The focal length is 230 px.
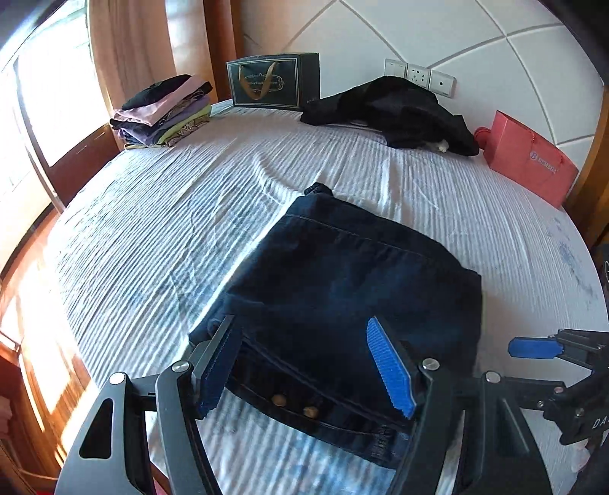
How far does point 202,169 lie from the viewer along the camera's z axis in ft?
1.266

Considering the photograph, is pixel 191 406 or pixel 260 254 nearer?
pixel 191 406

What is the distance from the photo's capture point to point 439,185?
331mm

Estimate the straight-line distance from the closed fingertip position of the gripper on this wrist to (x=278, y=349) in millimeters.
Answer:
34

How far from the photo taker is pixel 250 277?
179 millimetres

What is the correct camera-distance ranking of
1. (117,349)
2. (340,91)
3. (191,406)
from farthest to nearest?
(340,91) > (117,349) > (191,406)

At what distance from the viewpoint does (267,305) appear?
16.7 centimetres

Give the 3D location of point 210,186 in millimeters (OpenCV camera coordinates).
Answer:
(-148, -117, 349)

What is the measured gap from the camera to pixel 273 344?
150 millimetres

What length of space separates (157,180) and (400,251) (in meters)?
0.447

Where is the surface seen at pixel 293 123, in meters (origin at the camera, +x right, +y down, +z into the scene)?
(-0.019, -0.324, 0.497)

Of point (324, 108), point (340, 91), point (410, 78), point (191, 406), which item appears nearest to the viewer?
point (191, 406)

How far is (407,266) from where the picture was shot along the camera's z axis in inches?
6.91

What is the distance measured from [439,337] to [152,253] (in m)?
0.329

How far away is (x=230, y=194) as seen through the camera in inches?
13.06

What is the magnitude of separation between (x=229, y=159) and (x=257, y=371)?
37.6cm

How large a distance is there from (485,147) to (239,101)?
739mm

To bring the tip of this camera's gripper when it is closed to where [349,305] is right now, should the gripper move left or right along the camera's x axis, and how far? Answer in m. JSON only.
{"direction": "right", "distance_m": 0.035}

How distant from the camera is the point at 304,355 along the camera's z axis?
14.6cm

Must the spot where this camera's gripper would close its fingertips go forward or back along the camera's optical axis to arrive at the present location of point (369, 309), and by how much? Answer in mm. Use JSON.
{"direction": "forward", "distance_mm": 32}

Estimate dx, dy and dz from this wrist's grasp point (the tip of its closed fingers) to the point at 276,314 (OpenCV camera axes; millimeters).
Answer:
(-18, 5, 32)

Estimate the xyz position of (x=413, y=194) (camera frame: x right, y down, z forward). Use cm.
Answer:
(16.7, -9.6, 31.5)

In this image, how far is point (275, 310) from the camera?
0.542 feet

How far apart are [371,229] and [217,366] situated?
16.6 centimetres

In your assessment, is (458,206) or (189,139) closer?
(458,206)

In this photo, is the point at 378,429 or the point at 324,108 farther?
the point at 324,108

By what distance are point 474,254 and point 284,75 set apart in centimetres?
59.4
